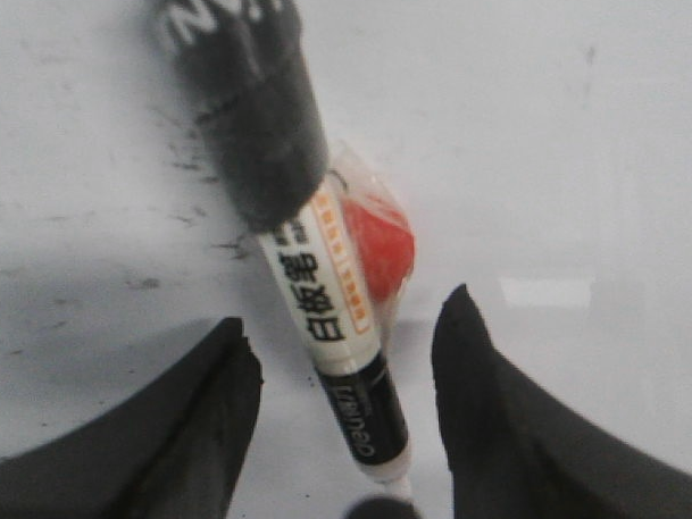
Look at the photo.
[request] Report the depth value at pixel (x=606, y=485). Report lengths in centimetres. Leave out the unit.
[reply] 6.3
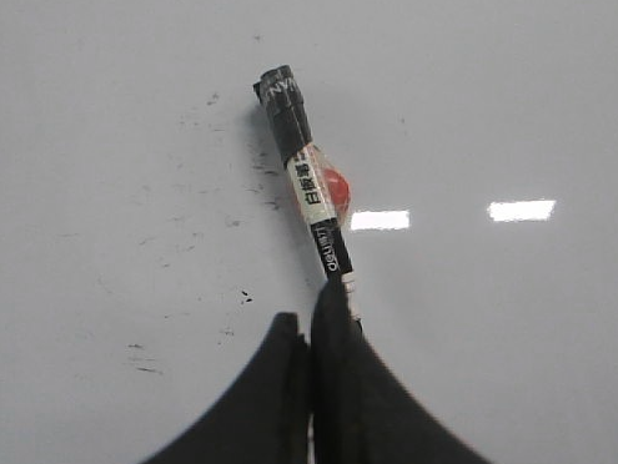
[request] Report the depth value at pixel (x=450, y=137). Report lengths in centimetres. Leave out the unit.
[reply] 32.8
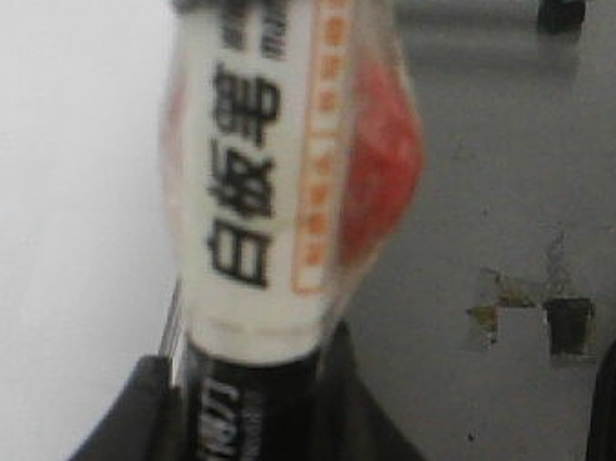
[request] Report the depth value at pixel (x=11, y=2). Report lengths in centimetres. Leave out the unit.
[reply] 32.3
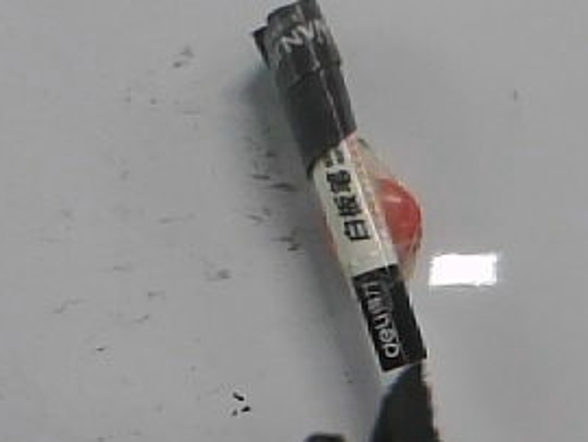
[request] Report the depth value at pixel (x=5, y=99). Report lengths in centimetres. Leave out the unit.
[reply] 33.8
